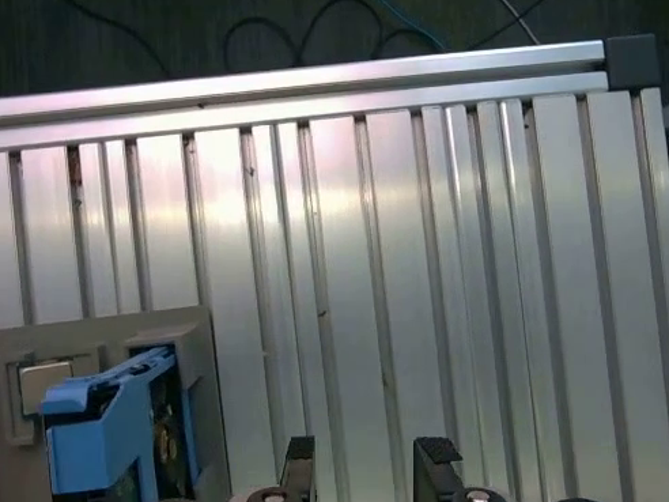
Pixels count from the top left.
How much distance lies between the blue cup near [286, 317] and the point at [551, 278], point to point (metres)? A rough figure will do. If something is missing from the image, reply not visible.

not visible

